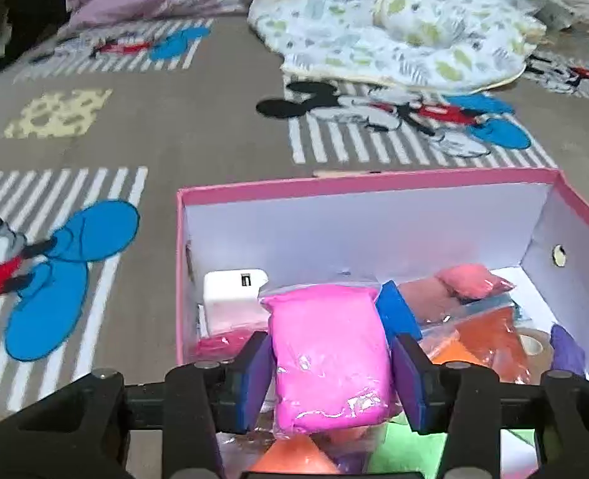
Question: Quick one: depth of the spot at pixel (118, 401)?
Answer: approximately 0.087 metres

Question: I want to know how far the spot at pixel (179, 210) is from the camera.
Answer: approximately 0.272 metres

Question: the pink clay bag at (330, 358) further than 0.11 metres from cam
Answer yes or no.
Answer: yes

Question: Could you tell me how far apart the pink clay bag at (330, 358) and the spot at pixel (25, 309) really are?
Answer: approximately 0.299 metres

